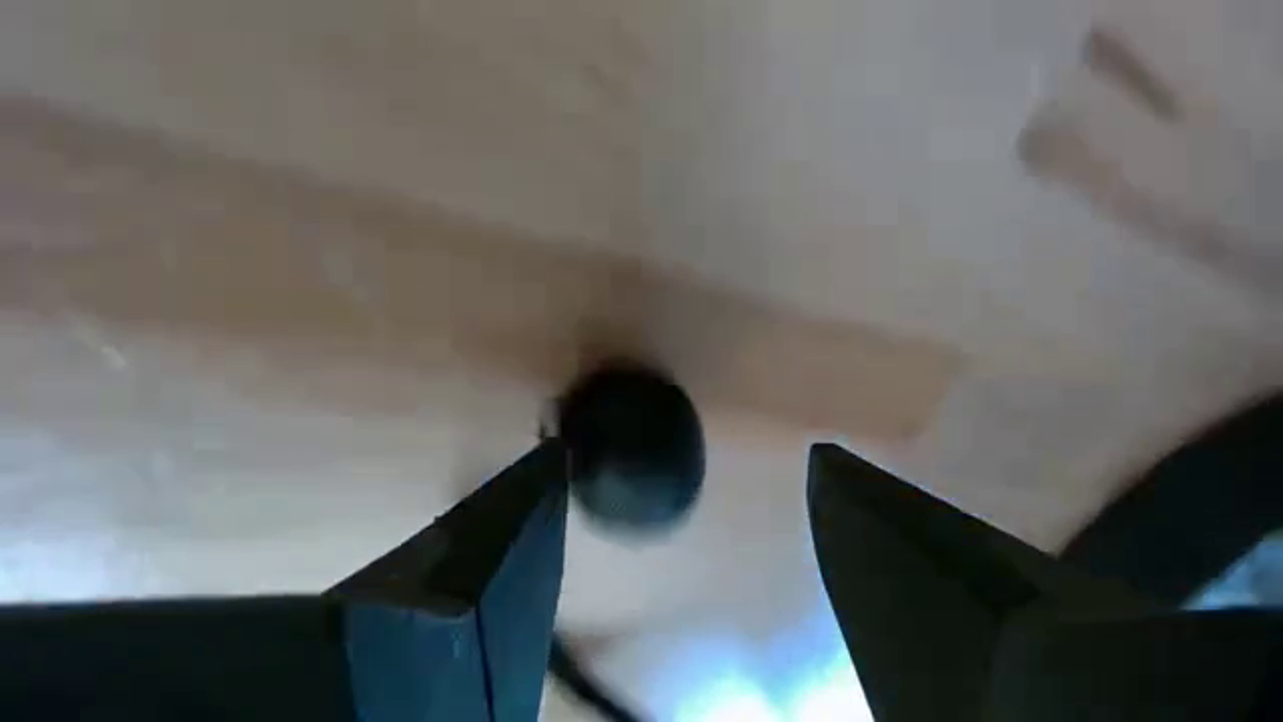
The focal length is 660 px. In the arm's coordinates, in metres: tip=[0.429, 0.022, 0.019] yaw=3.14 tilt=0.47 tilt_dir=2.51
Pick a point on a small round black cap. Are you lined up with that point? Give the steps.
Small round black cap: at (632, 446)
Where the gripper would land: (671, 425)
Gap right in the picture ≈ -0.008 m
Gap up in the picture ≈ -0.001 m
Picture right, in the arm's axes = (cos(yaw), sin(yaw)) = (cos(3.14), sin(3.14)) = (-1.000, 0.002)
Picture up, in the arm's axes = (-sin(yaw), cos(yaw)) = (-0.002, -1.000)
Move = gap right × picture right + gap up × picture up = -0.008 × (-1.000, 0.002) + (-0.001) × (-0.002, -1.000) = (0.008, 0.001) m
Goal = tip + move = (0.429, 0.022) + (0.008, 0.001) = (0.437, 0.023) m
Distance to move = √(0.008² + 0.001²) = 0.008 m
Lined up (within 0.02 m)? 0.008 < 0.02, so yes
